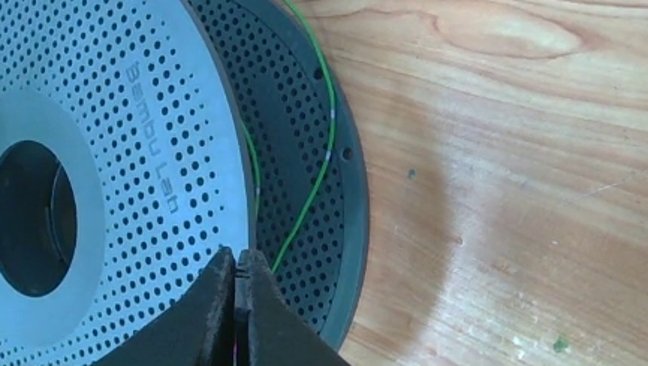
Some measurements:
Which would the camera see as farther away: the surface at (x=130, y=229) or the surface at (x=288, y=232)? Answer in a sentence. Answer: Between the surface at (x=130, y=229) and the surface at (x=288, y=232), the one lying at greater depth is the surface at (x=288, y=232).
From the camera, how far is the surface at (x=96, y=281)? Tell me briefly. Answer: The depth of the surface at (x=96, y=281) is 19.6 cm.
What's the distance from my viewpoint to the surface at (x=517, y=79)? Tell me briefly. Answer: The surface at (x=517, y=79) is at a depth of 19.5 cm.
Compute the depth of the surface at (x=394, y=292) in camera coordinates. Tell me briefly. Answer: The depth at the surface at (x=394, y=292) is 21.7 cm.
Tell me the distance from the viewpoint to the surface at (x=437, y=290). Answer in a sentence. Answer: The surface at (x=437, y=290) has a depth from the camera of 20.9 cm.
Compute the depth of the surface at (x=497, y=105) in camera coordinates. Answer in a sentence. Answer: The camera sees the surface at (x=497, y=105) at a depth of 19.8 cm.
